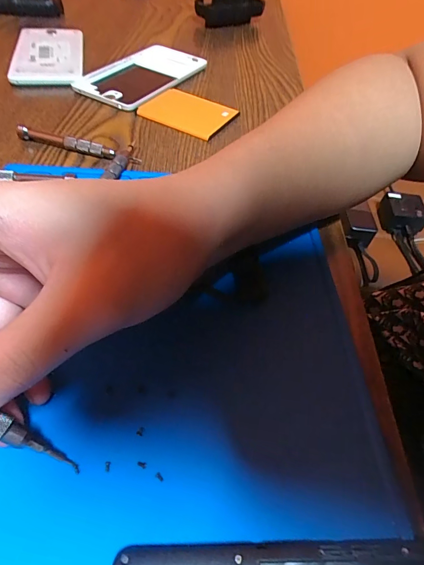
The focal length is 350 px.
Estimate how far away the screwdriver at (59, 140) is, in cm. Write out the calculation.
Edge pixels: (16, 130), (115, 154)
Physical size parallel to the image plane ≈ 8.4 cm
Size in the image = sqrt((115 - 16)^2 + (154 - 130)^2) = 102 px
Depth = focal length * physical size / size in the image = 350 * 8.4 / 102 = 28.8 cm
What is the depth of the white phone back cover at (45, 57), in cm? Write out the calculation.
Edge pixels: (10, 60), (83, 59)
Physical size parallel to the image plane ≈ 8.2 cm
Size in the image = sqrt((83 - 10)^2 + (60 - 59)^2) = 73 px
Depth = focal length * physical size / size in the image = 350 * 8.2 / 73 = 39.3 cm
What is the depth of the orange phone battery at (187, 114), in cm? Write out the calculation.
Edge pixels: (136, 111), (238, 114)
Physical size parallel to the image plane ≈ 10.0 cm
Size in the image = sqrt((238 - 136)^2 + (114 - 111)^2) = 102 px
Depth = focal length * physical size / size in the image = 350 * 10.0 / 102 = 34.3 cm
